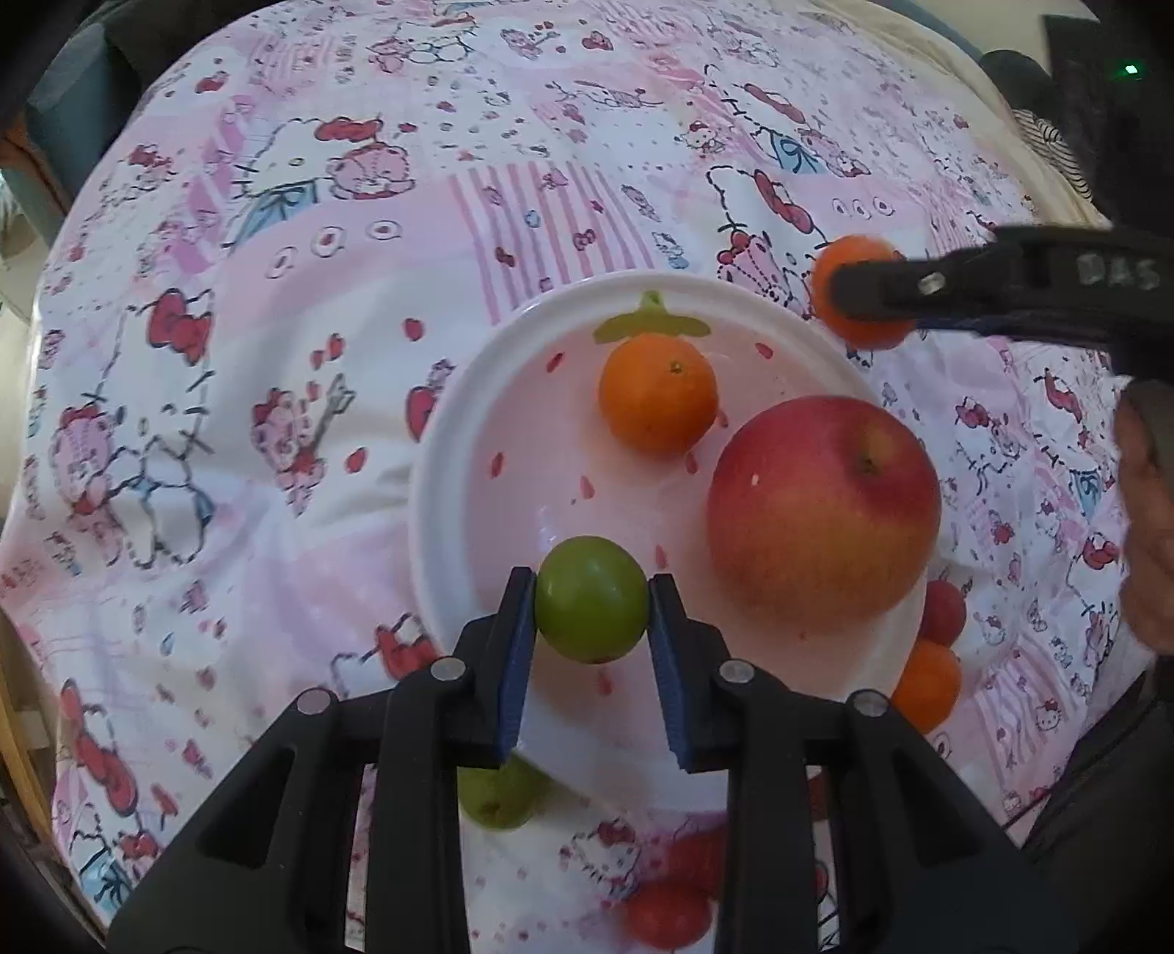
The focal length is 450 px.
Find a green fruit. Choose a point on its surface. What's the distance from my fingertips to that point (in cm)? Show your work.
Where the fingertips would meet: at (588, 588), depth ≈ 13.1 cm
Green fruit: at (593, 591), depth ≈ 10.2 cm
Forward = object depth - fingertip depth = 10.2 - 13.1 = -2.9 cm
Right of the fingertips ≈ 0.1 cm
Down from the fingertips ≈ -0.7 cm
Distance = sqrt(forward^2 + right^2 + down^2) = sqrt((-2.9)^2 + 0.1^2 + (-0.7)^2) = 3.0 cm
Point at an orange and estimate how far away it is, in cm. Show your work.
Position in the image: (658, 385)
Opposite edges: (601, 375), (716, 413)
Size in pixels = sqrt((716 - 601)^2 + (413 - 375)^2) = 121 px
Actual size ≈ 4.3 cm
Distance = focal length * actual size / size in pixels = 450 * 4.3 / 121 = 16.0 cm
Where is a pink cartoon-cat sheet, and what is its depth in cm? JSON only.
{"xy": [344, 187], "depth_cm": 16.1}
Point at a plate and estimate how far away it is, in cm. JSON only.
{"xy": [519, 468], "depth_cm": 15.6}
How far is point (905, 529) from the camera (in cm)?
10.2
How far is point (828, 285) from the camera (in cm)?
12.5
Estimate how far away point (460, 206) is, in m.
0.166
